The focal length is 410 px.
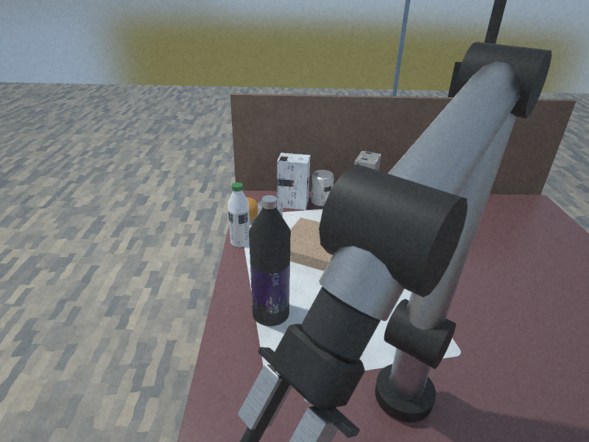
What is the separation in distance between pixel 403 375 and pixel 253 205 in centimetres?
73.5

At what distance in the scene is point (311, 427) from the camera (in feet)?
1.058

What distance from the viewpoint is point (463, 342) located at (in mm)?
927

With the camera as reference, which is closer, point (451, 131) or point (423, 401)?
point (451, 131)

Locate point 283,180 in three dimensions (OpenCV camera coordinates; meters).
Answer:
(-0.038, -0.135, 1.362)

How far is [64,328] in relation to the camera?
175.9 centimetres

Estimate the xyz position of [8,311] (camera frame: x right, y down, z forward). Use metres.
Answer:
(-1.269, 0.403, 1.832)

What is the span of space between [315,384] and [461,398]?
0.618 metres

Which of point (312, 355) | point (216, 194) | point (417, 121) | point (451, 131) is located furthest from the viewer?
point (216, 194)

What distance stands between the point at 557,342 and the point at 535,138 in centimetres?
82.9

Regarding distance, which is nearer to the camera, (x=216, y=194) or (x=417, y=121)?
(x=417, y=121)

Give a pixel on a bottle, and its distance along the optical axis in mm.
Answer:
(238, 216), 1163 mm

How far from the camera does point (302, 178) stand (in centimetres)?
134.8

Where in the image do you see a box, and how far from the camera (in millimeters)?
[293,180], 1357 millimeters

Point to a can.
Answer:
(321,186)

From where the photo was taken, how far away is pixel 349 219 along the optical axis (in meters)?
0.322

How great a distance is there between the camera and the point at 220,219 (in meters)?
2.527

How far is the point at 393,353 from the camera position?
0.893m

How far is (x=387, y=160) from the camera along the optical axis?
4.975ft

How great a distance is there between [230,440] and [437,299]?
0.434 meters
